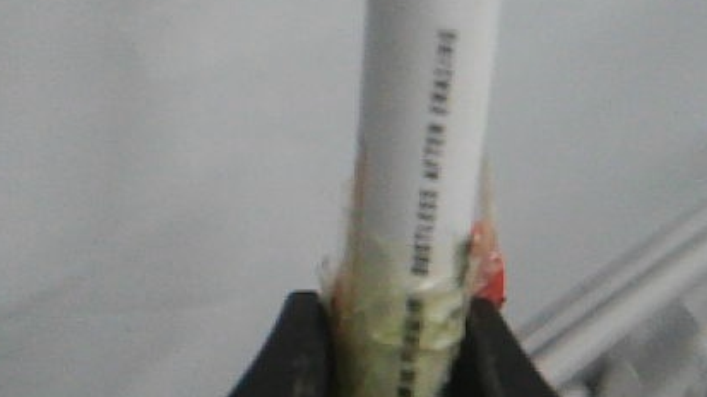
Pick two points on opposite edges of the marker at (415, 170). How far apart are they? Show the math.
Real size ~ 1.3 cm
Endpoints: (357, 165), (478, 177)
Apparent size = sqrt((478 - 357)**2 + (177 - 165)**2) = 122 px
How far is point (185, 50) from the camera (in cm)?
14.8
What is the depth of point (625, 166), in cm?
28.9
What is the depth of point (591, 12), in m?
0.223
